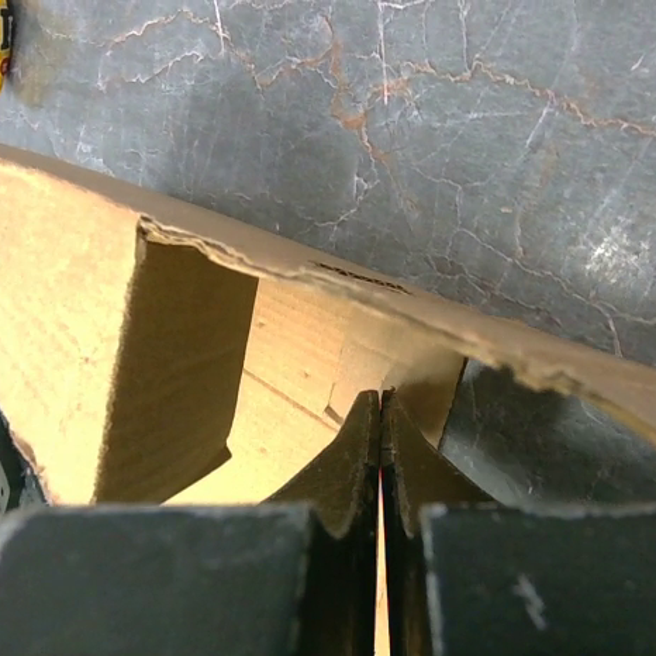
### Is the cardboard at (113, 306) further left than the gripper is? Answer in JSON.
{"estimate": true}

